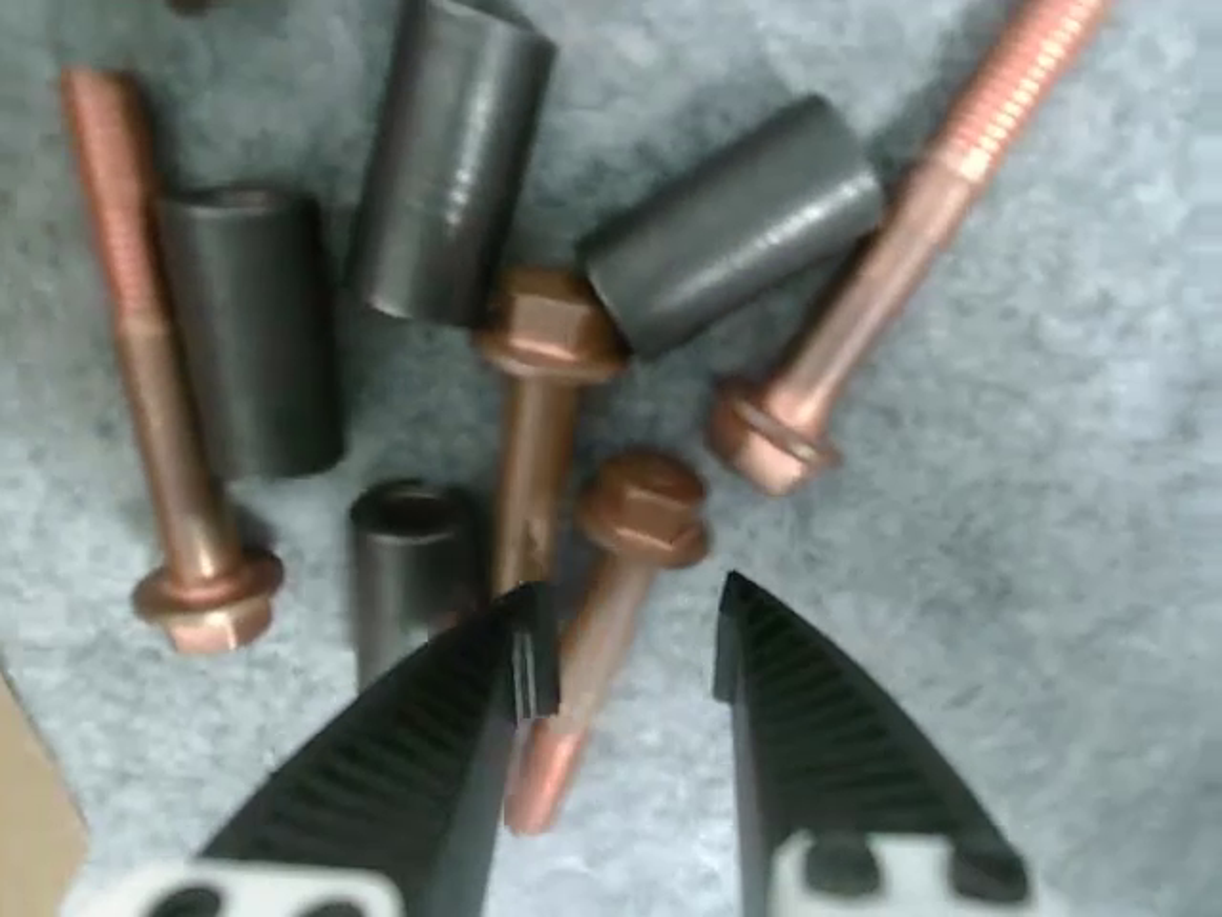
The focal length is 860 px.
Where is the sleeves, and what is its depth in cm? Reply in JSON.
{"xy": [455, 161], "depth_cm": 9.7}
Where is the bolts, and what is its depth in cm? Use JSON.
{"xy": [545, 409], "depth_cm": 11.3}
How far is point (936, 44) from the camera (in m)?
0.109
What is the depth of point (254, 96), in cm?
10.7
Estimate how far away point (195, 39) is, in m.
0.104
